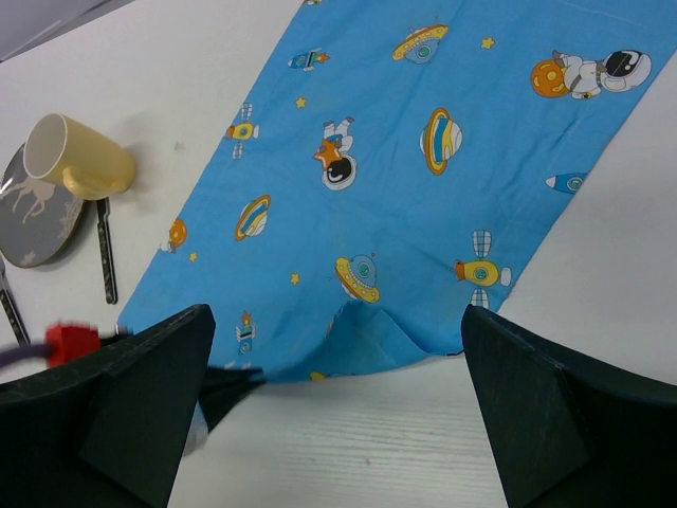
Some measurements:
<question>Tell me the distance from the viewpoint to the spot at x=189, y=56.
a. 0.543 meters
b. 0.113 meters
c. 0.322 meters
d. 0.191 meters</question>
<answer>a. 0.543 meters</answer>
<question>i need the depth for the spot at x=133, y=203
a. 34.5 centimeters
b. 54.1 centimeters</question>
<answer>b. 54.1 centimeters</answer>
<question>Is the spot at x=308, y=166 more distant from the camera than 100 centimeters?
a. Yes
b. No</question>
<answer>b. No</answer>
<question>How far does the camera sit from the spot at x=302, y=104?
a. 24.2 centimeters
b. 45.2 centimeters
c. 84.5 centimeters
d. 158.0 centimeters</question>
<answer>b. 45.2 centimeters</answer>
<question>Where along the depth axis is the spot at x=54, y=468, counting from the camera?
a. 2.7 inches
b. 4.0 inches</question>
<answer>a. 2.7 inches</answer>
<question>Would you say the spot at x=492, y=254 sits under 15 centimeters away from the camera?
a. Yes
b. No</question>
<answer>b. No</answer>
